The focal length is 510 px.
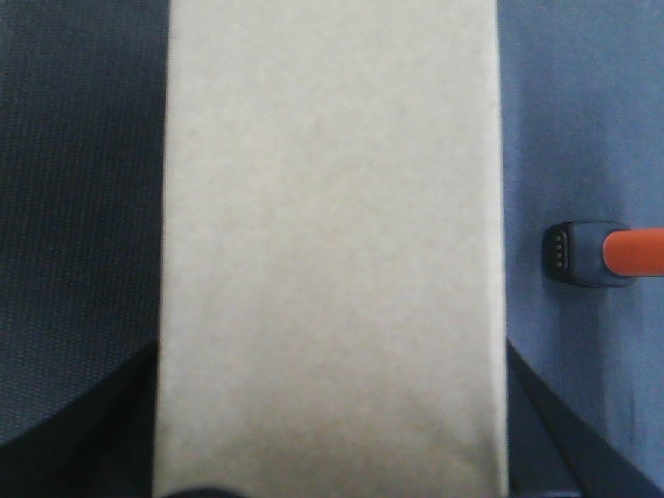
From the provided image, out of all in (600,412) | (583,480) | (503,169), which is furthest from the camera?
(600,412)

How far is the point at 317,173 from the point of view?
0.08m

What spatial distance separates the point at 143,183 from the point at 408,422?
7.26 inches

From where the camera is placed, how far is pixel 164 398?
7.7 cm

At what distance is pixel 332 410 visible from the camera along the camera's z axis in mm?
75

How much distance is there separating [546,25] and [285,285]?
38.1 cm

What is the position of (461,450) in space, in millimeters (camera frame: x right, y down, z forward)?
(20, 32, 74)

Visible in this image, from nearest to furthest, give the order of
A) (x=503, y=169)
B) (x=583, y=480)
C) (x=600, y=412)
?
(x=583, y=480) → (x=503, y=169) → (x=600, y=412)

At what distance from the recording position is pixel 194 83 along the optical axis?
83 mm

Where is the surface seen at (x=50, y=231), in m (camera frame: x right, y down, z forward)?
(-0.111, 0.001, 0.207)

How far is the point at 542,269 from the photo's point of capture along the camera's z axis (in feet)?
1.18

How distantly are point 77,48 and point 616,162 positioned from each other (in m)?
0.40

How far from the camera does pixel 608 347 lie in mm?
401

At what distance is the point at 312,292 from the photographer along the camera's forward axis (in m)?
0.08

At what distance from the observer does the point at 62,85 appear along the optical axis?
214 millimetres

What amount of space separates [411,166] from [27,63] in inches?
7.64

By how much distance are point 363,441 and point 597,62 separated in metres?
0.43

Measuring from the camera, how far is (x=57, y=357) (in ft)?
0.67

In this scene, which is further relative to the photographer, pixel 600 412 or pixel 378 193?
pixel 600 412

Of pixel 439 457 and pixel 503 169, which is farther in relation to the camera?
pixel 503 169

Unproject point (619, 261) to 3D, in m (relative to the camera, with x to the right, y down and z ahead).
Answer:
(0.197, 0.022, 0.341)

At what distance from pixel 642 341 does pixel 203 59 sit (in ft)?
1.53

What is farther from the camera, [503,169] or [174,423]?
[503,169]
